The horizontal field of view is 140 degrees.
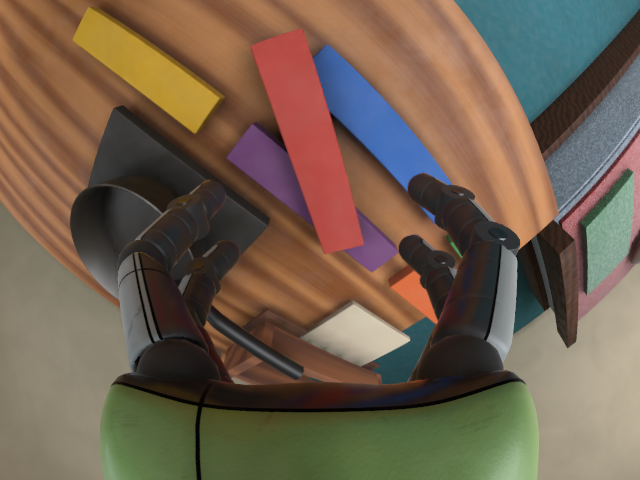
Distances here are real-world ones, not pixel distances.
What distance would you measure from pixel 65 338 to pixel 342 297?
6.846 ft

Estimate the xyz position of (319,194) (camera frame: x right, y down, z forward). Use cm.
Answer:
(0.0, -4.3, 24.5)

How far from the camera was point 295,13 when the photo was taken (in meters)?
0.175

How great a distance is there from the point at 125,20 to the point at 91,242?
0.880 feet

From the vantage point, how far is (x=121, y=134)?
205mm

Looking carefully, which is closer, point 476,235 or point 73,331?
point 476,235

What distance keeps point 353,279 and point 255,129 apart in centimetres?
23.2

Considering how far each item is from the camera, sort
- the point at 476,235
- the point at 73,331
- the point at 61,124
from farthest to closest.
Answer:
the point at 73,331, the point at 61,124, the point at 476,235

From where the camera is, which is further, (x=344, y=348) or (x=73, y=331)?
(x=73, y=331)

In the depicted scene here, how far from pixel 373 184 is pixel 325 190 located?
65mm

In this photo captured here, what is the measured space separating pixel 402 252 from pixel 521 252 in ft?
5.117

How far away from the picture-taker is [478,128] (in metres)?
0.235

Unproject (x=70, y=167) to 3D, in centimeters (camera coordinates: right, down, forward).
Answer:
(-35.4, -10.3, 24.2)

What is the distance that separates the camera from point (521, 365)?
1.713 metres

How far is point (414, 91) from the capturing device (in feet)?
0.715

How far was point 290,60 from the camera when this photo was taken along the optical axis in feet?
0.573

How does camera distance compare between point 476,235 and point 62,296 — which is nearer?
point 476,235

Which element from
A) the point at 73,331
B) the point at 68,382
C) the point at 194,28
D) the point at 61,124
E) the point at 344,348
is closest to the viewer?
the point at 194,28

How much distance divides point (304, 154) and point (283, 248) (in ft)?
0.453

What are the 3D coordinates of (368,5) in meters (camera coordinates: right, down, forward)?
(0.044, -0.215, 0.169)

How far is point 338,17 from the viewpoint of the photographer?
178 millimetres

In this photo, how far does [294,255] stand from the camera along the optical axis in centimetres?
33.2

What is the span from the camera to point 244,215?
26.7 centimetres
